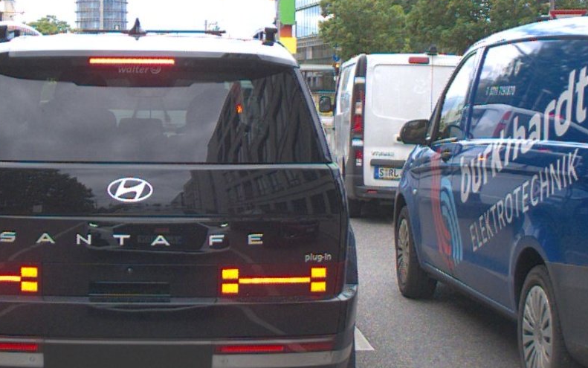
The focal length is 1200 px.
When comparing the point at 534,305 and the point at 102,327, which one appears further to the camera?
the point at 534,305

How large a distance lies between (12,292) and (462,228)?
393cm

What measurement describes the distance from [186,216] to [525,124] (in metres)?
2.80

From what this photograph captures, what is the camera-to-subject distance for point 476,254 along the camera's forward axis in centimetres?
744

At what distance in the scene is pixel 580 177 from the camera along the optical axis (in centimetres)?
569

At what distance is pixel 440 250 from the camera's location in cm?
843

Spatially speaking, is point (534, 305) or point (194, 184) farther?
point (534, 305)

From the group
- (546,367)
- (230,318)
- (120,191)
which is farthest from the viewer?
(546,367)

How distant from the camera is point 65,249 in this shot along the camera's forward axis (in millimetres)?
4291

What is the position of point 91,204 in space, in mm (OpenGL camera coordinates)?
(-708, -72, -4161)

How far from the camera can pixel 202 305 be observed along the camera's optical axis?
4.40m

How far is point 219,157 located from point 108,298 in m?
0.64

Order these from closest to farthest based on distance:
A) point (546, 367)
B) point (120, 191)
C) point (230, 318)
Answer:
point (120, 191)
point (230, 318)
point (546, 367)

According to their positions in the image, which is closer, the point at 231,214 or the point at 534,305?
the point at 231,214

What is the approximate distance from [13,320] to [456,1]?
2461 inches

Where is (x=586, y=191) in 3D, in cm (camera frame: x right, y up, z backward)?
(131, -3, -558)

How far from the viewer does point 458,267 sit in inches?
311

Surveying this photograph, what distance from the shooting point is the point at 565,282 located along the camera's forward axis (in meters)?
5.83

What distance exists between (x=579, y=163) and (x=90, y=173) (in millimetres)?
2478

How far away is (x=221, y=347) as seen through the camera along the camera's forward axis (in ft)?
14.7

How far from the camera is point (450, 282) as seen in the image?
28.1 feet

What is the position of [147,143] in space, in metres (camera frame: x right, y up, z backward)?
(-0.52, 0.13, -4.27)

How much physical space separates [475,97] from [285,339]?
12.1 ft
